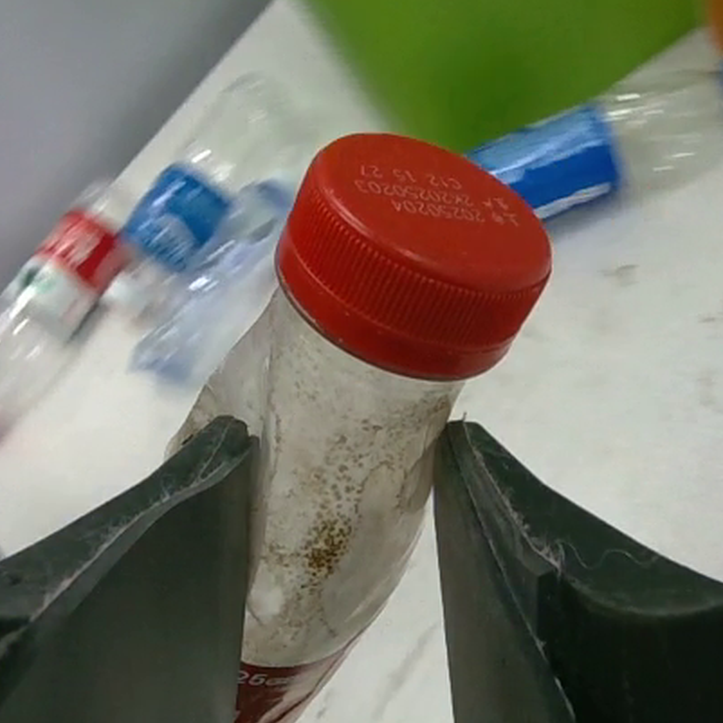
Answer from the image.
Query: How wide do my fingers need to spread to hold the red cap located at [415, 249] (inches)? Number only.
Result: 1.4
Query: Checking: how far is the dark red label located at [82, 246] from my camera right now (inches)? Number only.
Result: 24.4
Query: the red cap located at [415, 249] or the blue label located at [554, 159] nearer to camera
Result: red cap
Query: Where along the depth axis is the bottle located at [633, 141], counting from the camera (inches)? Number only.
Result: 18.2
